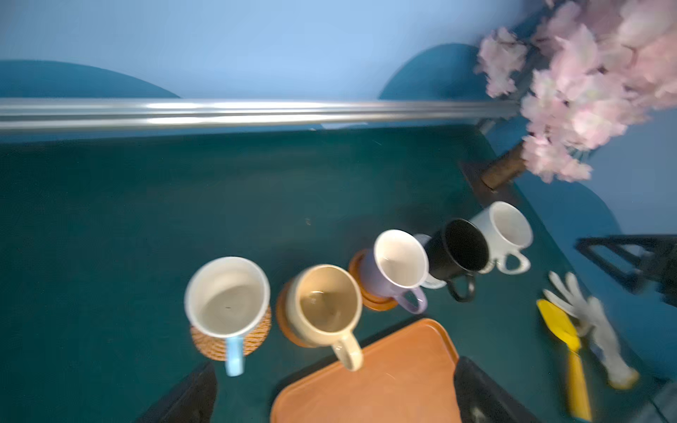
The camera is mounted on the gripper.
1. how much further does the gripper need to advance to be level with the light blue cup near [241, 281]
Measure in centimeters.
17.0
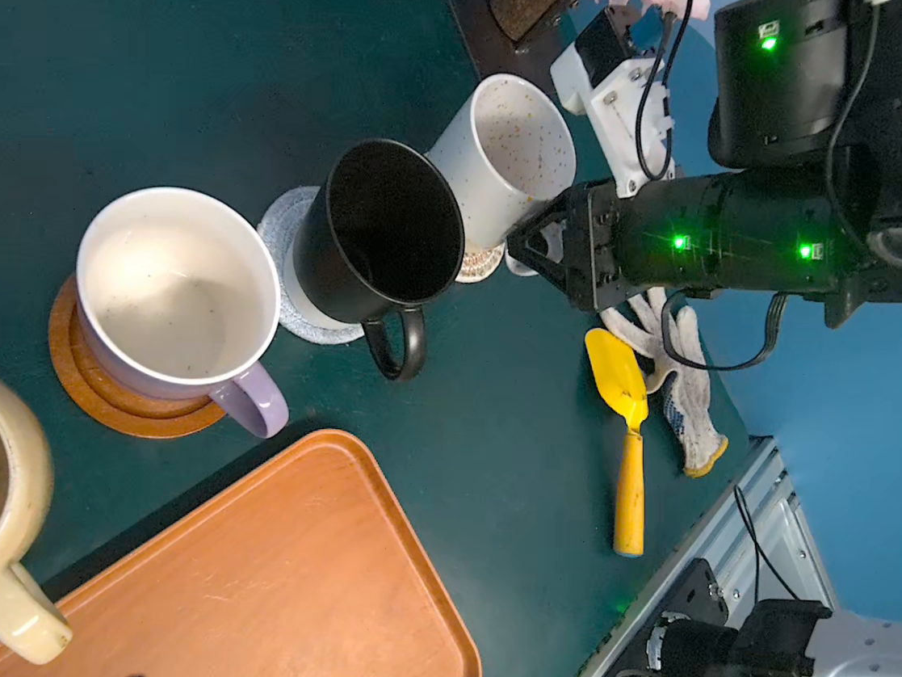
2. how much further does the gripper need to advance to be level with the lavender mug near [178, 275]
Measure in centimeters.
22.2
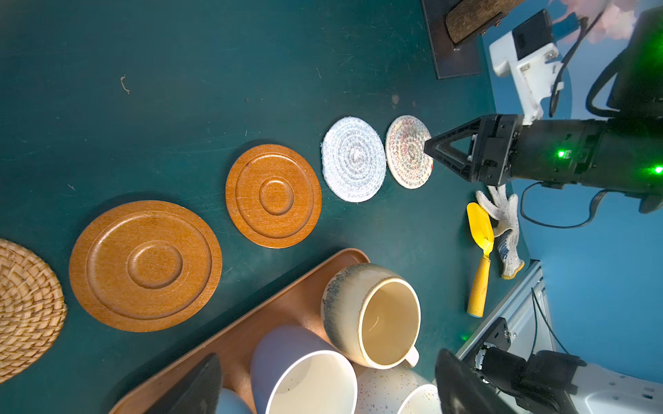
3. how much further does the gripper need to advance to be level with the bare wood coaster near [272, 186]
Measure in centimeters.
18.3
